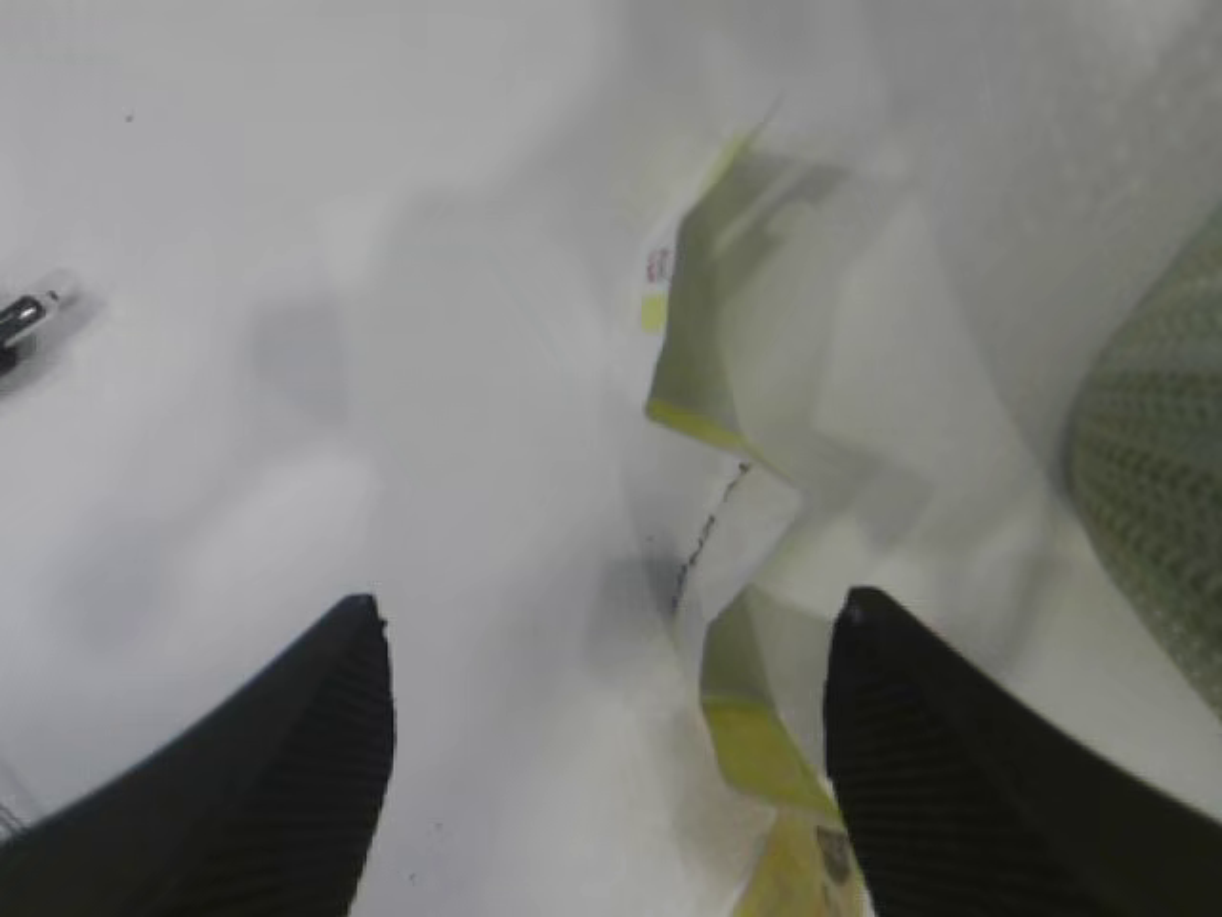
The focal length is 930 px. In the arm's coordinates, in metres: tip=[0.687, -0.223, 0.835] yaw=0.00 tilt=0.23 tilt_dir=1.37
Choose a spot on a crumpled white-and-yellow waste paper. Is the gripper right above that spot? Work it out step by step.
Crumpled white-and-yellow waste paper: pixel (753, 476)
Where the gripper would land: (590, 525)
Gap right in the picture: about 0.028 m
Gap up in the picture: about 0.008 m
Picture right, in the arm's axes = (cos(yaw), sin(yaw)) = (cos(0.00), sin(0.00)) = (1.000, 0.000)
Picture up, in the arm's axes = (-sin(yaw), cos(yaw)) = (0.000, 1.000)
Move = gap right * picture right + gap up * picture up = 0.028 * (1.000, 0.000) + 0.008 * (0.000, 1.000) = (0.028, 0.008) m
Goal = tip + move = (0.687, -0.223) + (0.028, 0.008) = (0.715, -0.215) m
Length of the move = sqrt(0.028^2 + 0.008^2) = 0.029 m
Lined up (within 0.02 m)? 0.029 >= 0.02, so no
